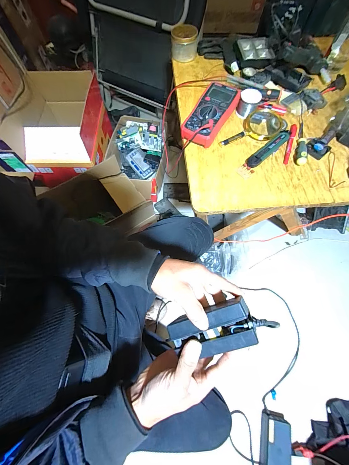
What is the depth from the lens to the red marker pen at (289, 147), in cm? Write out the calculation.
Edge pixels: (294, 124), (285, 165)
Physical span across the view ≈ 11.1 cm
Span in pixels = √((294 − 285)² + (165 − 124)²) = 42 px
Focal length ≈ 210 px
Distance = focal length × physical span / span in pixels = 210 × 11.1 / 42 = 55.5 cm
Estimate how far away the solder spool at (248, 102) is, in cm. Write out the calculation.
Edge pixels: (253, 88), (243, 119)
Physical span across the view ≈ 9.1 cm
Span in pixels = √((253 − 243)² + (119 − 88)²) = 33 px
Distance = focal length × physical span / span in pixels = 210 × 9.1 / 33 = 57.9 cm
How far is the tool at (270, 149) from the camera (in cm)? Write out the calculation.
Edge pixels: (247, 166), (289, 132)
Physical span across the view ≈ 14.0 cm
Span in pixels = √((289 − 247)² + (166 − 132)²) = 54 px
Distance = focal length × physical span / span in pixels = 210 × 14.0 / 54 = 54.4 cm
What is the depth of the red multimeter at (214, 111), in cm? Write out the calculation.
Edge pixels: (231, 87), (193, 142)
Physical span across the view ≈ 17.9 cm
Span in pixels = √((231 − 193)² + (142 − 87)²) = 67 px
Distance = focal length × physical span / span in pixels = 210 × 17.9 / 67 = 56.1 cm
